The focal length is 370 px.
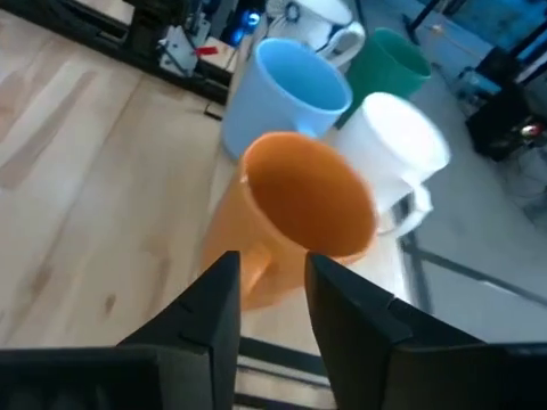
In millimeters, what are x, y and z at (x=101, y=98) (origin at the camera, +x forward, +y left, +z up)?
(493, 237, 148)

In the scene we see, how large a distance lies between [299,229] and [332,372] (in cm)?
17.1

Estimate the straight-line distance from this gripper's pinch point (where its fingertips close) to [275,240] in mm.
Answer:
72

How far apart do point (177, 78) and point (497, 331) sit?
212.2cm

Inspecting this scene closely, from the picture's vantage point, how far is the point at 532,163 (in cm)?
338.7

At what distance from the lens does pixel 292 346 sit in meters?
0.22

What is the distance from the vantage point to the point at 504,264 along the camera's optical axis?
2.41 meters

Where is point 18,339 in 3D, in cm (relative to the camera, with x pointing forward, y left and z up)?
(29.8, 21.7, -11.5)

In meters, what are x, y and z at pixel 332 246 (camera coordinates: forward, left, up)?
(0.232, -0.036, -0.026)

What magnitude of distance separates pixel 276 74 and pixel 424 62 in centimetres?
18.7

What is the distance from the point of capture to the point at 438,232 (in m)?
2.25

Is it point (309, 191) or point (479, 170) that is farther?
point (479, 170)

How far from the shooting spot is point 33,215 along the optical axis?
0.36m

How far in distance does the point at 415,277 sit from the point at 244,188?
1922 millimetres

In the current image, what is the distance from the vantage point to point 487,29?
4.27 m

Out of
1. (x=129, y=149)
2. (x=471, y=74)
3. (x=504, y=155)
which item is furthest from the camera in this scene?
(x=471, y=74)

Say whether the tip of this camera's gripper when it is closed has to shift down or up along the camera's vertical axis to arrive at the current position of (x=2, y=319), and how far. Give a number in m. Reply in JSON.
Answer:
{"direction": "down", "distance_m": 0.081}

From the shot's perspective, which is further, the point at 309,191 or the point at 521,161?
the point at 521,161

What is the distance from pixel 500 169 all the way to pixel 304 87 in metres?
3.48

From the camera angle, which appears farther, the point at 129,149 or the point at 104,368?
the point at 129,149

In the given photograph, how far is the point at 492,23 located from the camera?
4221 millimetres

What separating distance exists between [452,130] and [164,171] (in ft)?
10.81

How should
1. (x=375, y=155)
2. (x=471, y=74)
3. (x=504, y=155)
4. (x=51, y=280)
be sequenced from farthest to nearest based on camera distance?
(x=471, y=74)
(x=504, y=155)
(x=51, y=280)
(x=375, y=155)

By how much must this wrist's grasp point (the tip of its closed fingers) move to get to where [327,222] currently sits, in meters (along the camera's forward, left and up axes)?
(0.134, -0.032, 0.006)

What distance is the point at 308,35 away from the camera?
0.34 meters

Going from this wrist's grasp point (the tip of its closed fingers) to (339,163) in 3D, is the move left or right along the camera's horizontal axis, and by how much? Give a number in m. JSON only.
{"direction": "right", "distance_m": 0.039}

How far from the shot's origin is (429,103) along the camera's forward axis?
336.0cm
